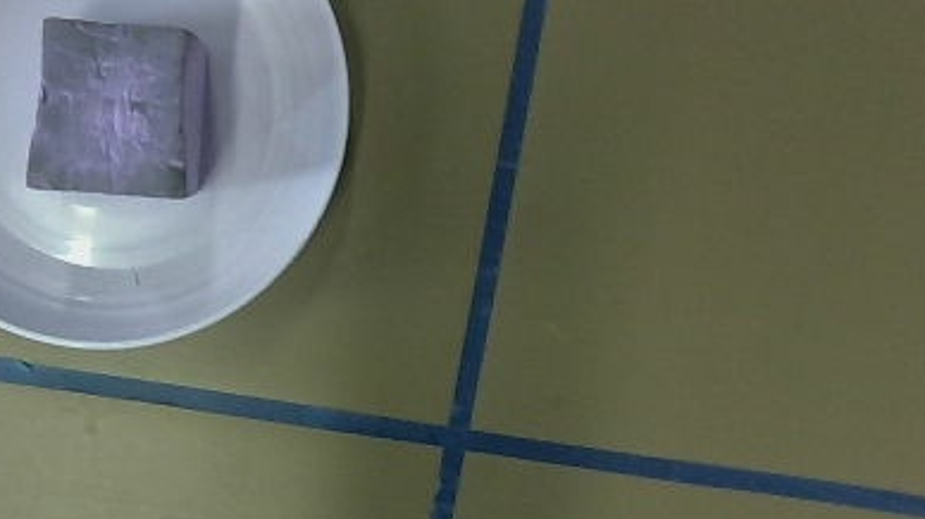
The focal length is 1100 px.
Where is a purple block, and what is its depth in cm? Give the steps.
Position in the image: (118, 108)
Edges: (118, 193), (130, 25)
Size in pixels = √((130 − 118)² + (193 − 25)²) = 168 px
Real size ≈ 6.2 cm
Depth = focal length × real size ÷ size in pixels = 1100 × 6.2 ÷ 168 = 40.6 cm
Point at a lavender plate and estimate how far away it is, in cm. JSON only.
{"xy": [241, 227], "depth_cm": 46.6}
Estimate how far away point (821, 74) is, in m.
0.472
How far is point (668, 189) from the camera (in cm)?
47.6
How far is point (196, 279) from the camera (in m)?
0.465
